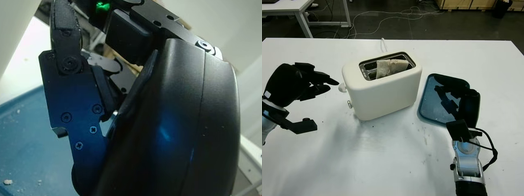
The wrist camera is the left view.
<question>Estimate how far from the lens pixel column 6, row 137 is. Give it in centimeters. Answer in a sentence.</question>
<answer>Relative to the camera, pixel column 6, row 137 sits at a depth of 15.5cm.</answer>
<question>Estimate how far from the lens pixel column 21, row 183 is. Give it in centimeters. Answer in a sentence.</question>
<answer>Relative to the camera, pixel column 21, row 183 sits at a depth of 13.9cm.</answer>
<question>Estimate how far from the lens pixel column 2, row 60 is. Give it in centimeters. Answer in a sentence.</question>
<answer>Relative to the camera, pixel column 2, row 60 sits at a depth of 15.1cm.</answer>
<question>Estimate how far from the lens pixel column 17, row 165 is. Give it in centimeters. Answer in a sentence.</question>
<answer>Relative to the camera, pixel column 17, row 165 sits at a depth of 14.6cm.</answer>
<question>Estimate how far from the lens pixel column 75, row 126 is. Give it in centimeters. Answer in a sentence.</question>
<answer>Relative to the camera, pixel column 75, row 126 sits at a depth of 7.1cm.</answer>
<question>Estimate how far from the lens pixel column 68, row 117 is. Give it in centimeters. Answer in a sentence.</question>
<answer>Relative to the camera, pixel column 68, row 117 sits at a depth of 7.1cm.</answer>
